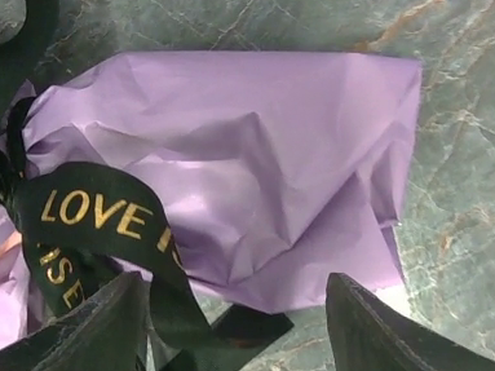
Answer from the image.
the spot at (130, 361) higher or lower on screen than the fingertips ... lower
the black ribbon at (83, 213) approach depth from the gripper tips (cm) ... 2.3
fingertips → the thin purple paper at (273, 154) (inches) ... 2.0
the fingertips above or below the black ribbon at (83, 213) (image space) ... below
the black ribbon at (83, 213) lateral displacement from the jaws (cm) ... 4.8 to the left
